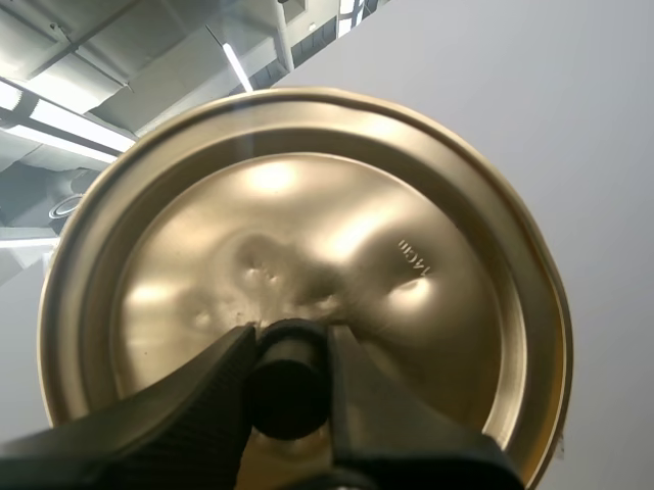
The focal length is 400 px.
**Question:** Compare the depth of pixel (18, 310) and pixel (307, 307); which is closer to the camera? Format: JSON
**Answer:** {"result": "pixel (307, 307)"}

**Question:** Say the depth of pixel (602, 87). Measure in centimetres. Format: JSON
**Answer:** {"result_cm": 34.0}

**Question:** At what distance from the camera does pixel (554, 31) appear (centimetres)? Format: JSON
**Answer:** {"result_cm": 33.5}

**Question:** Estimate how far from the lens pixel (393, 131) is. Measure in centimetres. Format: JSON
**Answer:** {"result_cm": 14.8}

